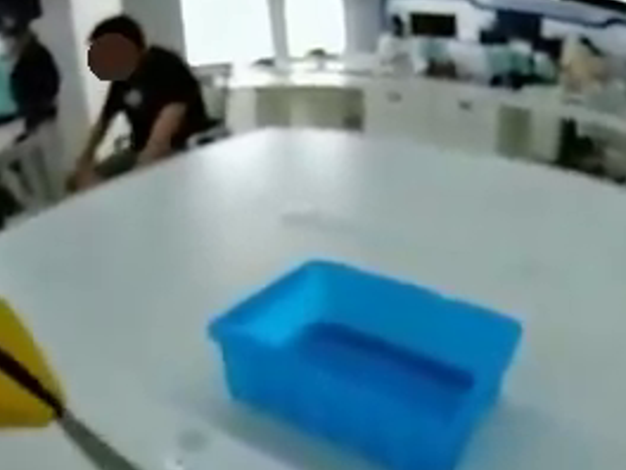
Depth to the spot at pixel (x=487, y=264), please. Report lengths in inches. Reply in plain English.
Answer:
The spot at pixel (x=487, y=264) has a depth from the camera of 20.5 in.
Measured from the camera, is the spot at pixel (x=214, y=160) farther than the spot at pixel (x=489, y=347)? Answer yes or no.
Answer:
yes
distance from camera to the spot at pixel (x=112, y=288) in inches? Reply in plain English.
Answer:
The z-distance from the camera to the spot at pixel (x=112, y=288) is 19.4 in.
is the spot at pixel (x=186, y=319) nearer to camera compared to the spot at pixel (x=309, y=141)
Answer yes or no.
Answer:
yes
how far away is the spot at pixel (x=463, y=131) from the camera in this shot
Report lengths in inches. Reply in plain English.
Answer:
From the viewpoint of this photo, the spot at pixel (x=463, y=131) is 100.2 in away.
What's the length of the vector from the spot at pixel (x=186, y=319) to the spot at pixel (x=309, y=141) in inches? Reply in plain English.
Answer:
The distance from the spot at pixel (x=186, y=319) to the spot at pixel (x=309, y=141) is 30.1 in.
